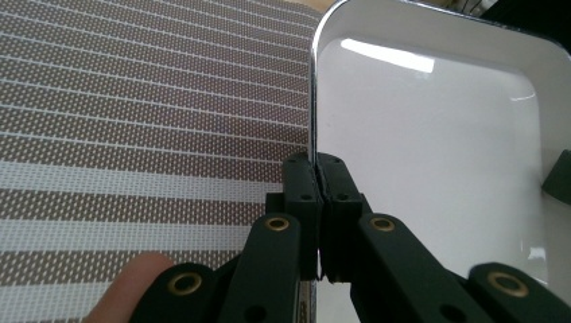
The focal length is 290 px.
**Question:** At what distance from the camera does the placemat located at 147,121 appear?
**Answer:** The placemat located at 147,121 lies at roughly 0.142 m from the camera.

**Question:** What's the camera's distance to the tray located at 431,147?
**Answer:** The distance between the lens and the tray located at 431,147 is 0.160 m.

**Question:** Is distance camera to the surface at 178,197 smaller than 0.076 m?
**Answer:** no

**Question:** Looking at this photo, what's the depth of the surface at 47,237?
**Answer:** The depth of the surface at 47,237 is 0.109 m.

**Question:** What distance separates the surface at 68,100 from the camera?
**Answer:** In camera coordinates, the surface at 68,100 has a depth of 0.132 m.

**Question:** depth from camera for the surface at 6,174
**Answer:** The depth of the surface at 6,174 is 0.112 m.

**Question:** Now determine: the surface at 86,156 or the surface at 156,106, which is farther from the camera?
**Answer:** Measured from the camera, the farther of the surface at 86,156 and the surface at 156,106 is the surface at 156,106.

